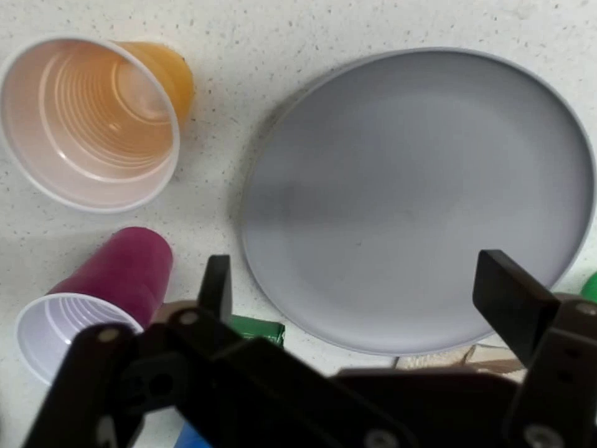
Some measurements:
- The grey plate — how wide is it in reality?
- Roughly 26.9 cm.
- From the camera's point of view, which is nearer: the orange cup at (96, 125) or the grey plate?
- The orange cup is closer to the camera.
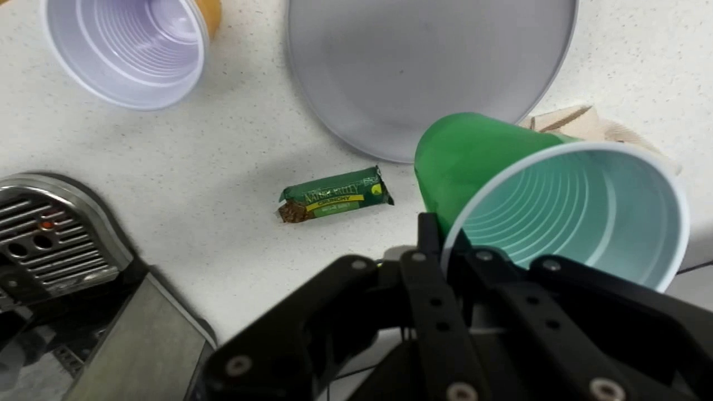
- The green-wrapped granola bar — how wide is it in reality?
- Roughly 4.2 cm.
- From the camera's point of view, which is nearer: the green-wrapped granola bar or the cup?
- The cup is closer to the camera.
